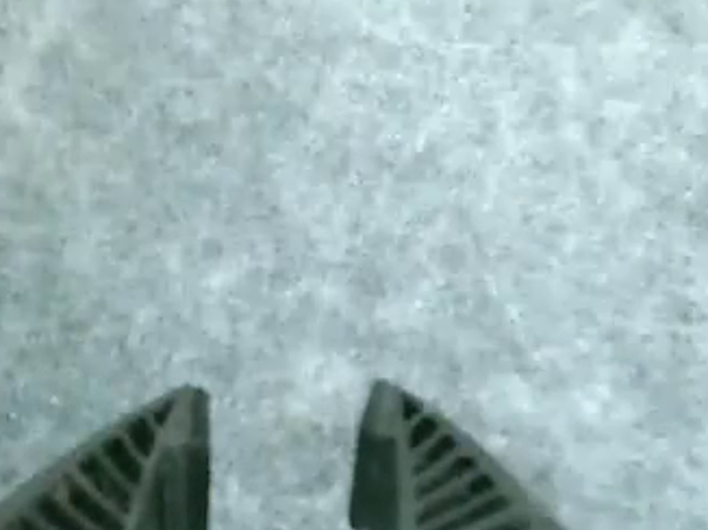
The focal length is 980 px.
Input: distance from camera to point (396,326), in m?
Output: 0.156 m
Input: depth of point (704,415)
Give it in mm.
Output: 158 mm
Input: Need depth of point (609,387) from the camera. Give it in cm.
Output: 15.8 cm
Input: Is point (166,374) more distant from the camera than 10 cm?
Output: yes
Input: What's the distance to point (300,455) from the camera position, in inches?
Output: 5.9 in
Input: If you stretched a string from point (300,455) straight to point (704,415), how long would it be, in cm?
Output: 6.3 cm
